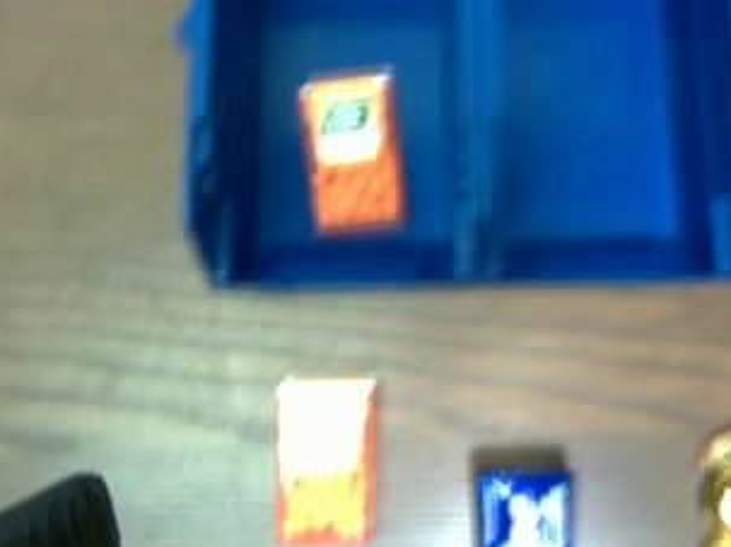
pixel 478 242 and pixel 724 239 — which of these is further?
pixel 724 239

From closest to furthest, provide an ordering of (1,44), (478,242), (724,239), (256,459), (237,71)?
(478,242)
(724,239)
(237,71)
(256,459)
(1,44)

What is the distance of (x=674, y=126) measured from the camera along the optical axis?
1.080 ft

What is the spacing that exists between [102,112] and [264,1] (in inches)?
3.34

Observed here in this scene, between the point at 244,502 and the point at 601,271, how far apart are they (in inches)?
6.71

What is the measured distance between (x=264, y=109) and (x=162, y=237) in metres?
0.069

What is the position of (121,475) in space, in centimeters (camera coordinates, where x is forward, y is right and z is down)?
(33.2, -9.6, 8.1)

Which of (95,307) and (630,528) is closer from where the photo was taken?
(630,528)

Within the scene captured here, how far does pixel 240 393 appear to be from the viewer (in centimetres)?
33.3

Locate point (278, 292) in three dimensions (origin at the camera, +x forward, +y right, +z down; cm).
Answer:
(33.7, -3.5, 0.8)

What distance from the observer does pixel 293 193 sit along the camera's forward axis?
0.340 meters

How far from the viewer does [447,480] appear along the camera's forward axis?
0.321 m

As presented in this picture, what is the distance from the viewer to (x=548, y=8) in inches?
13.49

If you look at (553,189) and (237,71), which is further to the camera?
(553,189)

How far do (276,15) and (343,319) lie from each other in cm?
13.9

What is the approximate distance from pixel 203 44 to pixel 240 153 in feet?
0.174

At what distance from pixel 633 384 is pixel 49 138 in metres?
0.270

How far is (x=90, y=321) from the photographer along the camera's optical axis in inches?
13.45

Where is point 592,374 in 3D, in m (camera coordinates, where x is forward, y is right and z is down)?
(0.322, 0.096, 0.043)

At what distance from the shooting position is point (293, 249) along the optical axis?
33.4 centimetres

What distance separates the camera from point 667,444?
315mm

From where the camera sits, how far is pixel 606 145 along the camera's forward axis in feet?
1.092

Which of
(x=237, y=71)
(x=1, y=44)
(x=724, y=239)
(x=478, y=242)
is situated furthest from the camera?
(x=1, y=44)
